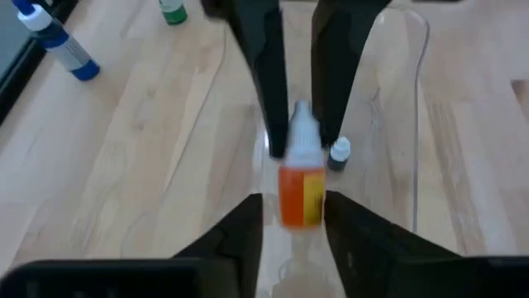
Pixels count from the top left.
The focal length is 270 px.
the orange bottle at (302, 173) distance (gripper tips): 2.9 centimetres.
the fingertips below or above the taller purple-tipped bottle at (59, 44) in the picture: Below.
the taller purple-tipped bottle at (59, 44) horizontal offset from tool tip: Left: 25.6 centimetres.
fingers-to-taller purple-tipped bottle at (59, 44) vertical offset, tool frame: Up: 6.8 centimetres.
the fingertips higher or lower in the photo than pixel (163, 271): Higher.
